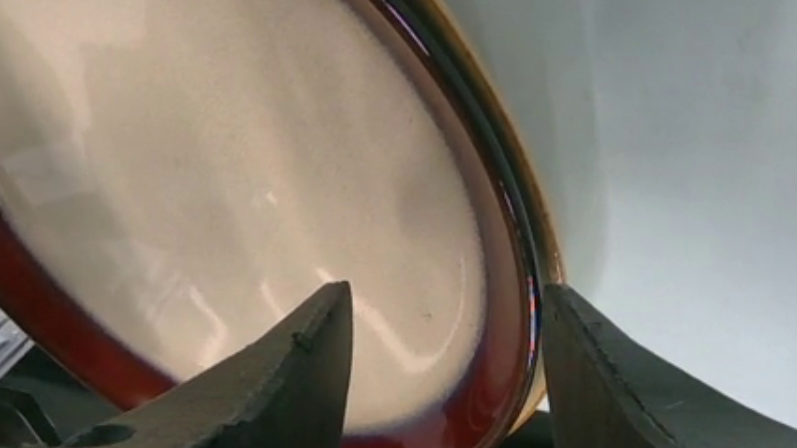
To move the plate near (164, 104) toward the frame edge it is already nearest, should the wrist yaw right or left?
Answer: right
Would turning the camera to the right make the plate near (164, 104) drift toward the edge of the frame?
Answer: yes
